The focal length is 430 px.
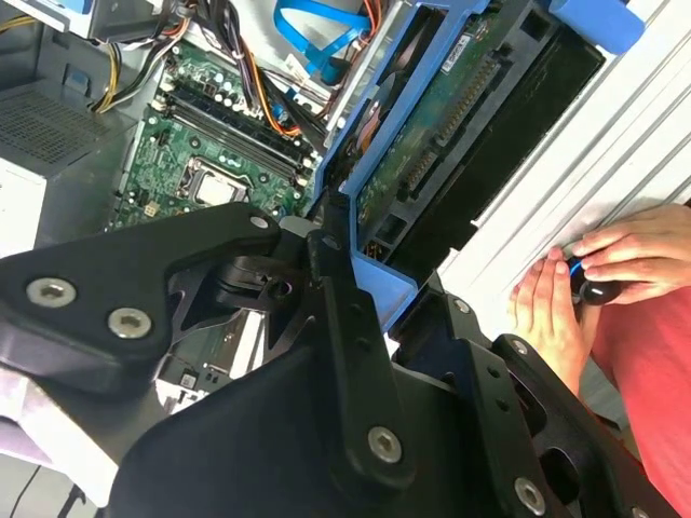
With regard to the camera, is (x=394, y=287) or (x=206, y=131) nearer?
(x=394, y=287)

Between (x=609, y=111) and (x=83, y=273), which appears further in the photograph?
(x=609, y=111)

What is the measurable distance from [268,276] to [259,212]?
1.9 centimetres

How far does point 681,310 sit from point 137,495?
0.713 m

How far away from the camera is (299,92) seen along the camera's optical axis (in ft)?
1.181

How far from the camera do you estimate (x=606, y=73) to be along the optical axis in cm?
40.1

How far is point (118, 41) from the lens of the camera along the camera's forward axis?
0.888 ft

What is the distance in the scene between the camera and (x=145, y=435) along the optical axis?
0.060 metres

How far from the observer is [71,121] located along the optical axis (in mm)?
369

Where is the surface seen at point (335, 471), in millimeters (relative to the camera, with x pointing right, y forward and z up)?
(-1, 64, -32)

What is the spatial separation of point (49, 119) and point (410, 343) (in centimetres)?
37.5

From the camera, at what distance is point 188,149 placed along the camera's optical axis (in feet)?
1.411

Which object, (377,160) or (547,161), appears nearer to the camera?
(377,160)

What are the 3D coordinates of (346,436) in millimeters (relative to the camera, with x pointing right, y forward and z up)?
(0, 64, -27)

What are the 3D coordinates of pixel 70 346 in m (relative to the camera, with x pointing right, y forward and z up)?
(-0.040, 0.062, -0.013)

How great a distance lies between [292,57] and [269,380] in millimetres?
329

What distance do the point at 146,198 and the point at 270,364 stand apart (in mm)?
434

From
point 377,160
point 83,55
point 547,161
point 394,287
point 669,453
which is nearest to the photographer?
point 394,287

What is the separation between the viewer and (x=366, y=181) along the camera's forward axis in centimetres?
15.2

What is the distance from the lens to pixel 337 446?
6.5 cm

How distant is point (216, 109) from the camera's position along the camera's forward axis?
40.1 cm

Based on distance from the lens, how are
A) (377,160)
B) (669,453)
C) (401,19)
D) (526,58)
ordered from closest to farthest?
(526,58)
(377,160)
(401,19)
(669,453)
